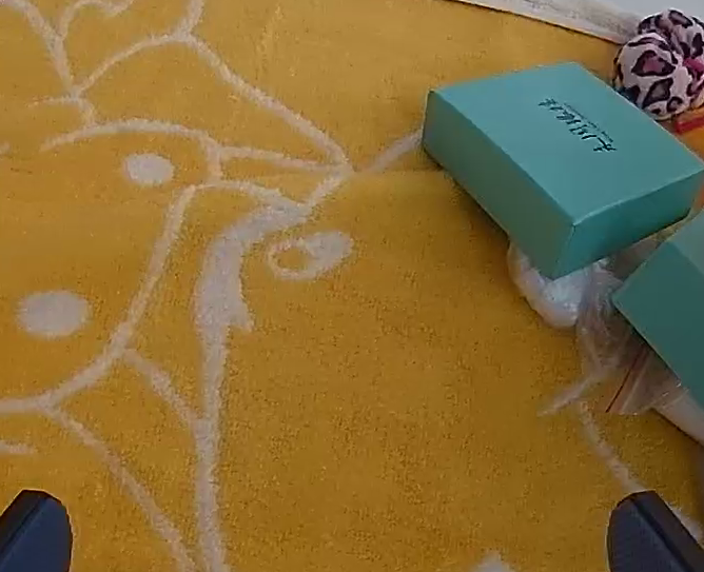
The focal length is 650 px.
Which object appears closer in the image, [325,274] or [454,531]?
[454,531]

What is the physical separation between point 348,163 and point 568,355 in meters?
0.117

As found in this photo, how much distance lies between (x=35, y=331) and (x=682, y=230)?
0.758 ft

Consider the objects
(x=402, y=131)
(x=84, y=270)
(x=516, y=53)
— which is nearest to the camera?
(x=84, y=270)

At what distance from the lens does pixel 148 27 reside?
10.94 inches

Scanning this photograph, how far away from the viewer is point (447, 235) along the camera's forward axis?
10.04 inches

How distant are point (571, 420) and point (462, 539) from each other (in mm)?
63

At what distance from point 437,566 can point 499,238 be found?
5.12 inches

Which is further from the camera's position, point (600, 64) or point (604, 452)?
point (600, 64)

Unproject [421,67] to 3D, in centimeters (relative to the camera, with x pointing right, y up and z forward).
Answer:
(3.3, 10.3, 29.2)

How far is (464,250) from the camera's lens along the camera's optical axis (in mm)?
254

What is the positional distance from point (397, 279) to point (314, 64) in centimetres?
11.1

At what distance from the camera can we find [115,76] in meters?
0.263

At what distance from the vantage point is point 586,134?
236mm

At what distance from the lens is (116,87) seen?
0.854 ft

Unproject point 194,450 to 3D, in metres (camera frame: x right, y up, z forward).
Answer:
(-0.052, -0.054, 0.206)

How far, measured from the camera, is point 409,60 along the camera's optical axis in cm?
29.3

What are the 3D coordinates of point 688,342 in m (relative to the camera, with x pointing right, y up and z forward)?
(0.117, -0.019, 0.204)

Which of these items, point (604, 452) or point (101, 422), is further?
point (604, 452)

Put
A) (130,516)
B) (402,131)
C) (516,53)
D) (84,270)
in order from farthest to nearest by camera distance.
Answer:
(516,53) → (402,131) → (84,270) → (130,516)

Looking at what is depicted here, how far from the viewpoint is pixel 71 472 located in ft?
0.636

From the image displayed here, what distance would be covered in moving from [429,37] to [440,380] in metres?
0.173

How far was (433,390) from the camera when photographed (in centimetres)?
22.8
